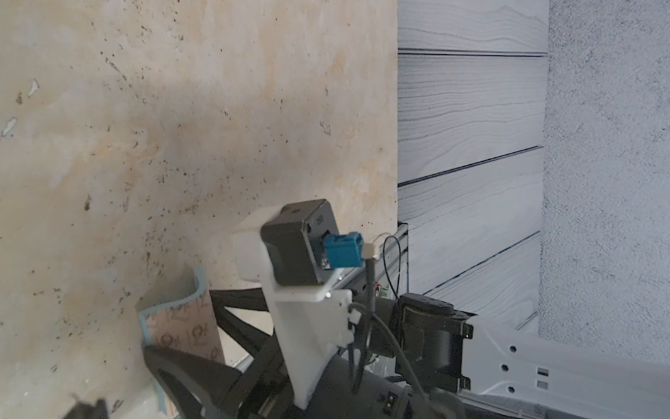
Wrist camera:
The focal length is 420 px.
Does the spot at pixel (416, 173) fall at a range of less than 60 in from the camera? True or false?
True.
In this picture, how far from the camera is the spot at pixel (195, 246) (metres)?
0.292 m.
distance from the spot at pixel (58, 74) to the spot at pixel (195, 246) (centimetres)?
14.5 cm.
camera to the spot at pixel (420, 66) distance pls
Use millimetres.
759 mm.
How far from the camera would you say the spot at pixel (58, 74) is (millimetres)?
182 mm.
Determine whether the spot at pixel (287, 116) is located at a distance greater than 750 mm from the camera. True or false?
False.
